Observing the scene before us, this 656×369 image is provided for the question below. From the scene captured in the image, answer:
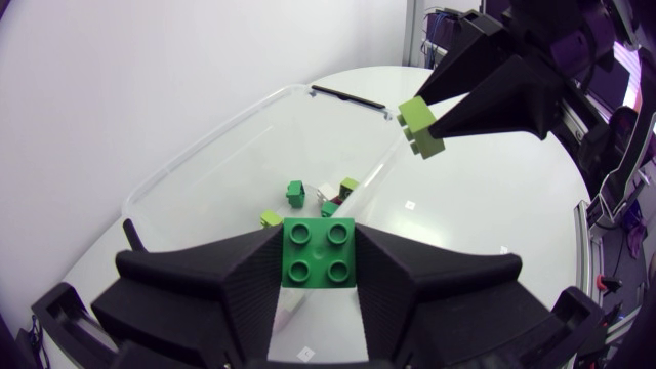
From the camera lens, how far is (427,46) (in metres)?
1.152

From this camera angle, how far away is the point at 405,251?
5.7 cm

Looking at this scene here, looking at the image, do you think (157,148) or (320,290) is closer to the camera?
(320,290)

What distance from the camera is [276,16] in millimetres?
527

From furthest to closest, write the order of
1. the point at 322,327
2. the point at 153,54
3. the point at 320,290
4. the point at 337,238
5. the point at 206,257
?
the point at 153,54
the point at 320,290
the point at 322,327
the point at 337,238
the point at 206,257

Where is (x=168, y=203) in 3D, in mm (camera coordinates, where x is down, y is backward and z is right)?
(40, -217, -166)

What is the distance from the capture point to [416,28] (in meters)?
0.743

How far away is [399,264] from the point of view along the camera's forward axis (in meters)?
0.047

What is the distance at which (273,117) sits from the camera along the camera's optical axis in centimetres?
31.1

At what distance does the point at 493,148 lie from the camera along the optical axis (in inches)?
18.19

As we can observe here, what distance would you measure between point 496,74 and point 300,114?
0.899 ft

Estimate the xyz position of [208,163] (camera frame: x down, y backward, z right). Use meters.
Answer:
(-0.004, -0.251, -0.129)

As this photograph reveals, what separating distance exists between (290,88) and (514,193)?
0.482 meters

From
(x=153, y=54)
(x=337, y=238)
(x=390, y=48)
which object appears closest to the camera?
(x=337, y=238)

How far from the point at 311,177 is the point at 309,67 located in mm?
467

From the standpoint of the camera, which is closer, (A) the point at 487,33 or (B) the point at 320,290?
(A) the point at 487,33

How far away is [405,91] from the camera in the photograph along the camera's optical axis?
673mm

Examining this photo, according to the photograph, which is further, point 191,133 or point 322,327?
point 191,133

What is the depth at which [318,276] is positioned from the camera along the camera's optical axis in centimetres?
8.9

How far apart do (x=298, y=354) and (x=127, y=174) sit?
469 millimetres

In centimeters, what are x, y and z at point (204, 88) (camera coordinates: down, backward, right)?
(-18.1, -46.9, -26.3)

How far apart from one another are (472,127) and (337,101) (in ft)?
0.636

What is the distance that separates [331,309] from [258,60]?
0.579 m
